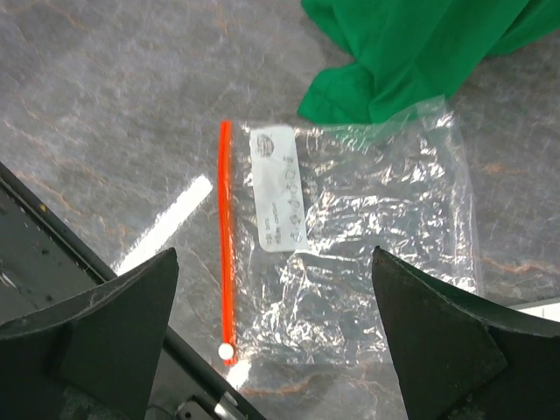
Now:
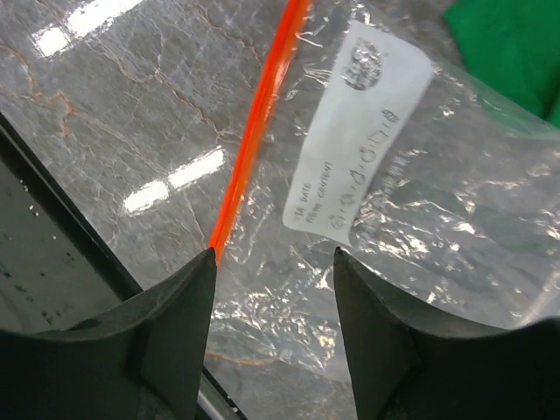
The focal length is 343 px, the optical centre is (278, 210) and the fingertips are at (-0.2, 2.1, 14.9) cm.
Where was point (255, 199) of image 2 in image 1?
[240, 242]
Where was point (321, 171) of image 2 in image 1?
[272, 209]
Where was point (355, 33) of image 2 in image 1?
[254, 134]
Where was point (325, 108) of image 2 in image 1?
[256, 173]
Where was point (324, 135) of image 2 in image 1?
[263, 187]
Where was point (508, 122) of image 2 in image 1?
[347, 135]
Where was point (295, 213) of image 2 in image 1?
[266, 238]
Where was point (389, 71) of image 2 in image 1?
[276, 140]
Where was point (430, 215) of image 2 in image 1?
[346, 205]
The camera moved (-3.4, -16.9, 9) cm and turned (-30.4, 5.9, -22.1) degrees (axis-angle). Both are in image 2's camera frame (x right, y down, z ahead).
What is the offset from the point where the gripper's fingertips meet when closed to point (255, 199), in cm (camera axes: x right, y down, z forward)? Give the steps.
Match in image 1: (240, 242)
Lens distortion: small
Corrected for the turn = (240, 242) rotated by (30.4, -5.9, 22.1) degrees = (225, 25)
Parallax in y = 25 - 199 = -174 px
Pixels from centre = 25 - 210 = -185 px
Depth = (focal length * move down - pixels from centre * move ahead) / parallax = (343 * (-16.9) - (-185) * 9) / (-174) = (-5796.7 - (-1665)) / (-174) = -4131.7 / (-174) = 23.7 cm
Right of the camera = (x - centre x) * depth / focal length = (255 - 278) * 23.7 / 343 = -1.6 cm
Down from the camera = (y - centre y) * depth / focal length = (199 - 210) * 23.7 / 343 = -0.8 cm
Offset = (right, down, depth) - fingertips = (-1.6, -0.8, 23.7) - (-0.2, 2.1, 14.9) = (-1.4, -2.9, 8.8) cm
Between the fingers? no
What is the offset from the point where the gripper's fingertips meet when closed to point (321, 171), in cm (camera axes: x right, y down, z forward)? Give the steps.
Match in image 1: (272, 209)
Lens distortion: small
Corrected for the turn = (272, 209) rotated by (30.4, -5.9, 22.1) degrees = (273, 1)
Parallax in y = 1 - 171 = -170 px
Pixels from centre = 1 - 210 = -209 px
Depth = (focal length * move down - pixels from centre * move ahead) / parallax = (343 * (-16.9) - (-209) * 9) / (-170) = (-5796.7 - (-1881)) / (-170) = -3915.7 / (-170) = 23.0 cm
Right of the camera = (x - centre x) * depth / focal length = (321 - 278) * 23.0 / 343 = 2.9 cm
Down from the camera = (y - centre y) * depth / focal length = (171 - 210) * 23.0 / 343 = -2.6 cm
Offset = (right, down, depth) - fingertips = (2.9, -2.6, 23.0) - (-0.2, 2.1, 14.9) = (3.1, -4.7, 8.1) cm
Between the fingers? no
